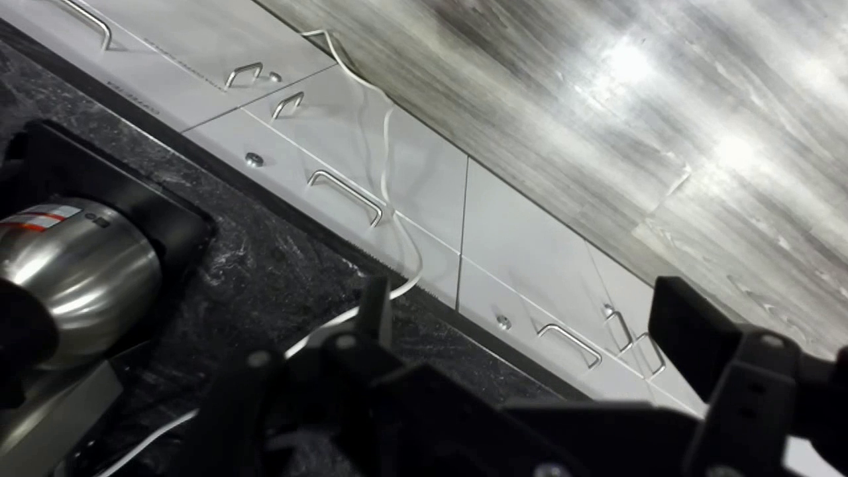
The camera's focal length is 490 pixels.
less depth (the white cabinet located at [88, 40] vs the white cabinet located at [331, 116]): the white cabinet located at [88, 40]
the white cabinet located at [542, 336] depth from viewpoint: 746 millimeters
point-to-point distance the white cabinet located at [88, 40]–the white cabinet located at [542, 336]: 733 millimeters
